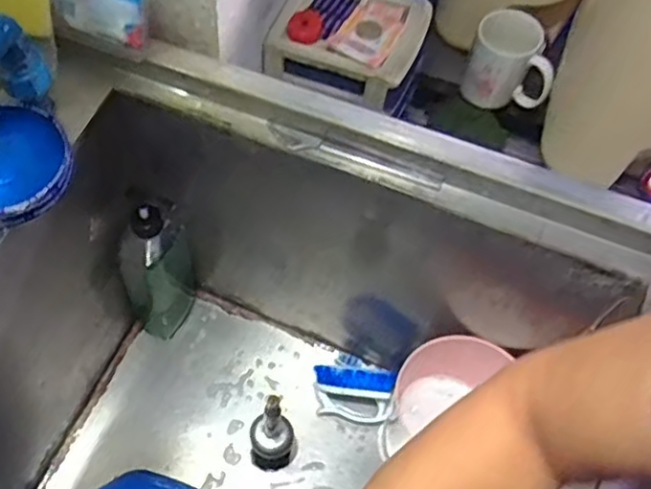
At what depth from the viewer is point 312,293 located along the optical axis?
101.4cm

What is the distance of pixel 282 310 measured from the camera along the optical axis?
1000 millimetres

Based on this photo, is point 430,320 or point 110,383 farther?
point 430,320

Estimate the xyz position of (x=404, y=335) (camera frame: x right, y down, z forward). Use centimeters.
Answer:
(10.7, 12.9, 93.5)

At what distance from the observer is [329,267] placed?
1016 millimetres

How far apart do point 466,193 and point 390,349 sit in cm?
38.9

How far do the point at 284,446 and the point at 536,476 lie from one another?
458 mm

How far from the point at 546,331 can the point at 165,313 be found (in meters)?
0.502

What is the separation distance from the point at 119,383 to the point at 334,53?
20.25 inches

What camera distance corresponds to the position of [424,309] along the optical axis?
39.69 inches

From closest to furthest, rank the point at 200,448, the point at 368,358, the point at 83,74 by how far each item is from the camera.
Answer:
1. the point at 83,74
2. the point at 200,448
3. the point at 368,358

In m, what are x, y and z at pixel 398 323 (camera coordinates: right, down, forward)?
(0.099, 0.113, 0.934)

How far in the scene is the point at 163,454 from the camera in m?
0.856

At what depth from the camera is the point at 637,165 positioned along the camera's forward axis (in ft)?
3.026

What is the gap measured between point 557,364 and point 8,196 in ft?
1.577

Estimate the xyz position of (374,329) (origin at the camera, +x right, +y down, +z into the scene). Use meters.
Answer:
(0.067, 0.123, 0.949)

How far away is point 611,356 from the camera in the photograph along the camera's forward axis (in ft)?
1.138

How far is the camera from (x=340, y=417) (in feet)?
2.950

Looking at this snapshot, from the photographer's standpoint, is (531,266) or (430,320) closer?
(531,266)

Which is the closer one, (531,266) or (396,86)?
(531,266)

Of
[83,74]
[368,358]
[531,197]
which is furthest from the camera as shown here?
[368,358]

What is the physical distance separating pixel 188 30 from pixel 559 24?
22.57 inches

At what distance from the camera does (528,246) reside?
60.8 cm
